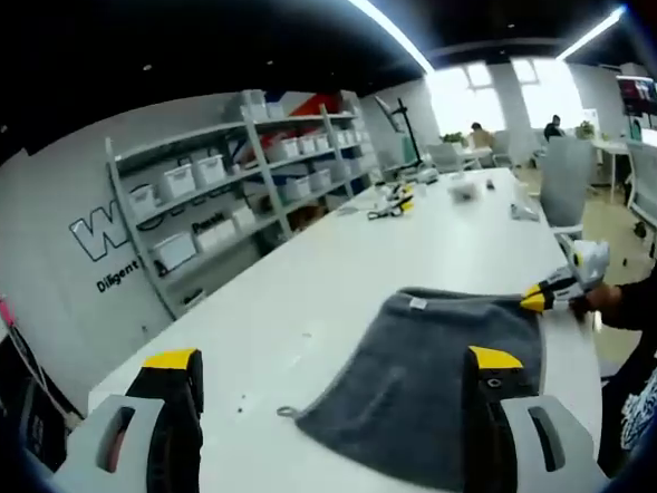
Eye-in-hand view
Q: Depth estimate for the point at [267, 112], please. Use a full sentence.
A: From the lens, the point at [267, 112] is about 2.50 metres away.
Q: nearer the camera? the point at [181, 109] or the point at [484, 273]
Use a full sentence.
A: In the comparison between the point at [181, 109] and the point at [484, 273], the closer to the camera is the point at [484, 273].
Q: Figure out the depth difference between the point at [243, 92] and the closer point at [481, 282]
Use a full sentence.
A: With the point at [481, 282] set to zero depth, the point at [243, 92] sits at 1.74 metres.
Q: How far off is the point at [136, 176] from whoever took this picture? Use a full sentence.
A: Measured from the camera, the point at [136, 176] is 1.74 metres away.
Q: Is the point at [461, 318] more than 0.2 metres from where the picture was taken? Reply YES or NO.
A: YES
